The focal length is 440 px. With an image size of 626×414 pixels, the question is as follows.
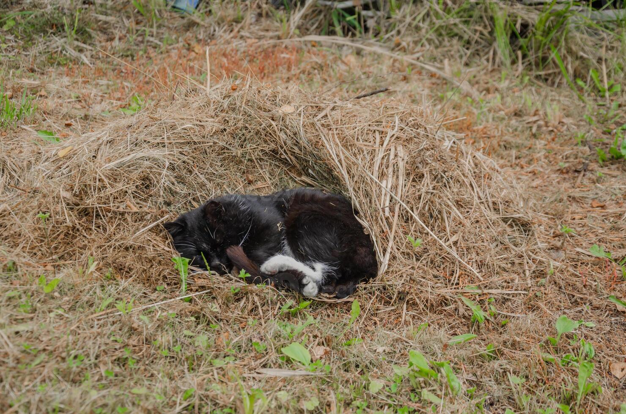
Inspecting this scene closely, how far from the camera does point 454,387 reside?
94.4 inches

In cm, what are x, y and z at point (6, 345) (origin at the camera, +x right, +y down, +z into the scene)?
(-142, 64, 204)

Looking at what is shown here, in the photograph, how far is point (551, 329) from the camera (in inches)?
114

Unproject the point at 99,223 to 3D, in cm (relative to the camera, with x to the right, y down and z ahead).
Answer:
(-150, 12, 309)

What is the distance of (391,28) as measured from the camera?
262 inches

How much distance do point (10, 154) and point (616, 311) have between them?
463 cm

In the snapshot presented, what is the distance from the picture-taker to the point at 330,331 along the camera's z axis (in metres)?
2.77

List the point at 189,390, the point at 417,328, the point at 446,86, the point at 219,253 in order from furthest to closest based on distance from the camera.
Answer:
the point at 446,86 > the point at 219,253 > the point at 417,328 > the point at 189,390

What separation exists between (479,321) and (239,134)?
2437mm

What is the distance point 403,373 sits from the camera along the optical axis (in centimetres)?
248

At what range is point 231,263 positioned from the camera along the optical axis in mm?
3303

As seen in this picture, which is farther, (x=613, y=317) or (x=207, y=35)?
(x=207, y=35)

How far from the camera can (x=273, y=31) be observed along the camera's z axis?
6.64 m

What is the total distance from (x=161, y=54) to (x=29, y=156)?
9.63 feet

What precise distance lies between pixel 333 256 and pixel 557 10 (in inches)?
206

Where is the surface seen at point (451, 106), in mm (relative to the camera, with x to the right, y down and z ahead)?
(1697, -1239, 5406)

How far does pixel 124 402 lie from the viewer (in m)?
2.00

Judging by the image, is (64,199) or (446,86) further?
(446,86)

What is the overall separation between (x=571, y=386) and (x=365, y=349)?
3.80 feet

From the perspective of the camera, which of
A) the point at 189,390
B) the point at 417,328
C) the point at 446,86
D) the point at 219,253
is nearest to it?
the point at 189,390

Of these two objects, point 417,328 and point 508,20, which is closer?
point 417,328

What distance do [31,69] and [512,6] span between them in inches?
255

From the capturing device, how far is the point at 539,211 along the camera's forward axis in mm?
4078
